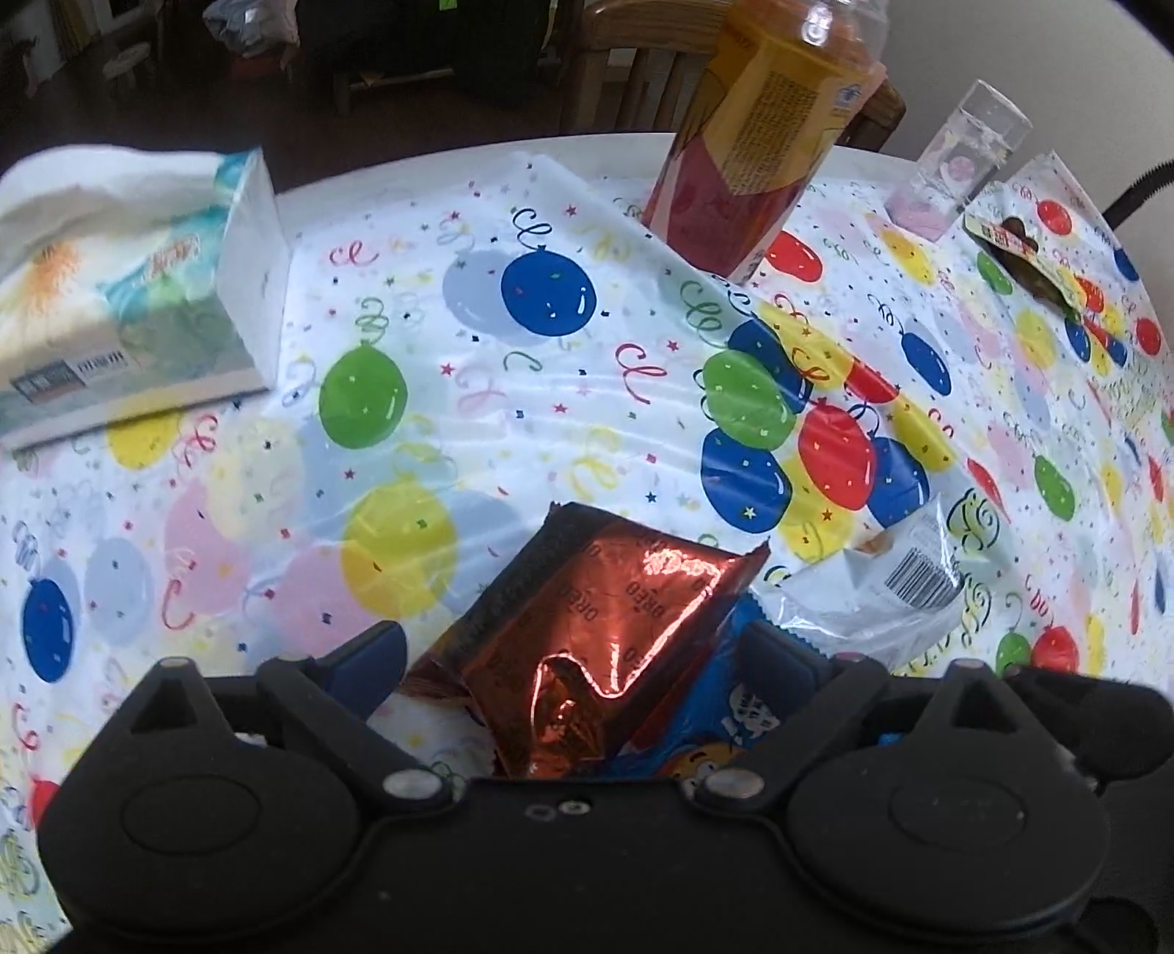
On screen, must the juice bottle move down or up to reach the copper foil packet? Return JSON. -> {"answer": "down"}
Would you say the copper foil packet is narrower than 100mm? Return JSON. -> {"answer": true}
